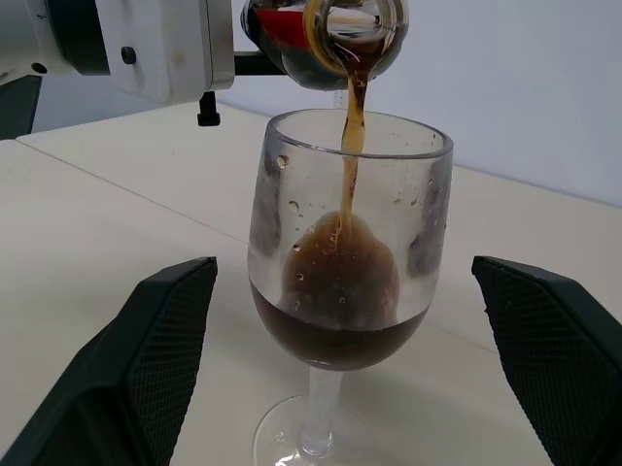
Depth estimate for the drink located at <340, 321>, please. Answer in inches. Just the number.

5.1

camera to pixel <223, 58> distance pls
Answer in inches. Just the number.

5.1

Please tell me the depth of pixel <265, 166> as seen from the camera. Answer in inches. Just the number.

5.2

